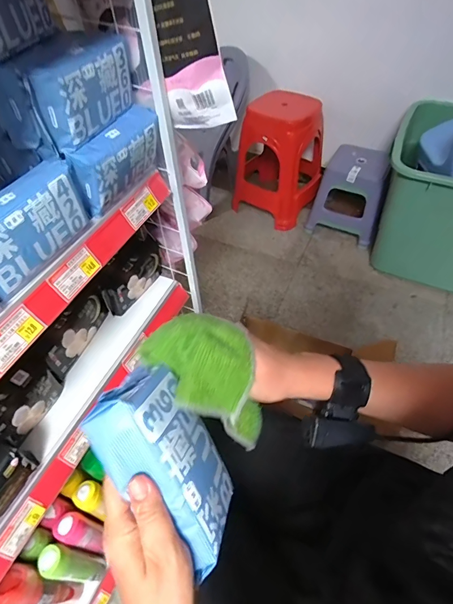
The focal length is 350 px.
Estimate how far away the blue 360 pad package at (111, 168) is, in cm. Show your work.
Endpoints: (78, 190), (158, 130)
True size ≈ 14.1 cm
Size in the image = √((158 − 78)² + (190 − 130)²) = 100 px
Depth = focal length × true size ÷ size in the image = 350 × 14.1 ÷ 100 = 49.4 cm
